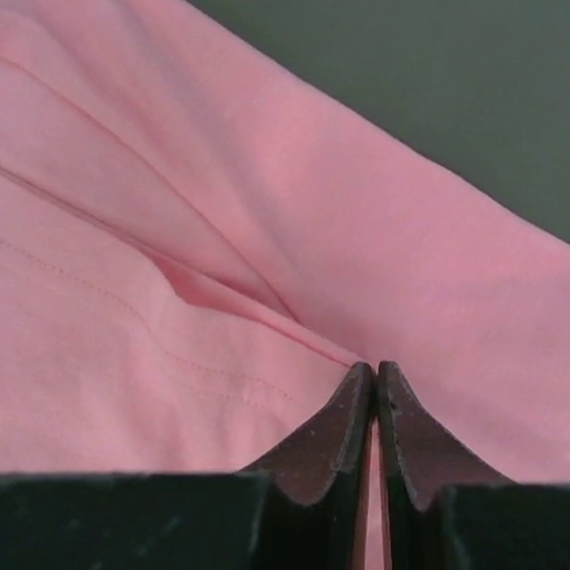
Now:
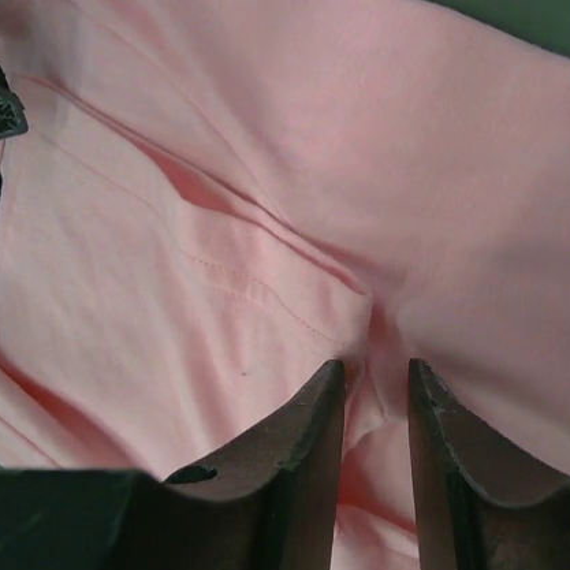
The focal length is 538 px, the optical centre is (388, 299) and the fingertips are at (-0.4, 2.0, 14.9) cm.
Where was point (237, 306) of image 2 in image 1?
[231, 409]
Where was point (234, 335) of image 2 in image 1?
[228, 441]
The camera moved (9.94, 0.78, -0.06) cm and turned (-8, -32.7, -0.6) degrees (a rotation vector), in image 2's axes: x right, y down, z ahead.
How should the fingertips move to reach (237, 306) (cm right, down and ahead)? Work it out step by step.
In image 1: (231, 409)
Lens distortion: small
Corrected for the turn = (231, 409) rotated by (8, 32.7, 0.6) degrees = (546, 330)
Disparity in x = 546 - 237 = 309 px
Pixels from centre = 546 - 388 = 158 px
Depth = (focal length · move right - pixels from centre · move ahead) / disparity = (538 · 9.94 - 158 · (-0.06)) / 309 = (5347.72 - (-9.48)) / 309 = 5357.2 / 309 = 17.3 cm
Right of the camera = (x - centre x) · depth / focal length = (237 - 388) · 17.3 / 538 = -4.9 cm
Down from the camera = (y - centre y) · depth / focal length = (306 - 299) · 17.3 / 538 = 0.2 cm
From the fingertips = (right, down, depth) - fingertips = (-4.9, 0.2, 17.3) - (-0.4, 2.0, 14.9) = (-4.5, -1.8, 2.4) cm
If I closed now, would that point be between the fingertips? no
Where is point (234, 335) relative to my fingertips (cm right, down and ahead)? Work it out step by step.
In image 1: (228, 441)
Lens distortion: small
Corrected for the turn = (228, 441) rotated by (8, 32.7, 0.6) degrees = (543, 361)
Disparity in x = 543 - 234 = 309 px
Pixels from centre = 543 - 388 = 155 px
Depth = (focal length · move right - pixels from centre · move ahead) / disparity = (538 · 9.94 - 155 · (-0.06)) / 309 = (5347.72 - (-9.3)) / 309 = 5357.02 / 309 = 17.3 cm
Right of the camera = (x - centre x) · depth / focal length = (234 - 388) · 17.3 / 538 = -5.0 cm
Down from the camera = (y - centre y) · depth / focal length = (335 - 299) · 17.3 / 538 = 1.2 cm
From the fingertips = (right, down, depth) - fingertips = (-5.0, 1.2, 17.3) - (-0.4, 2.0, 14.9) = (-4.6, -0.8, 2.4) cm
If I closed now, would that point be between the fingertips? no
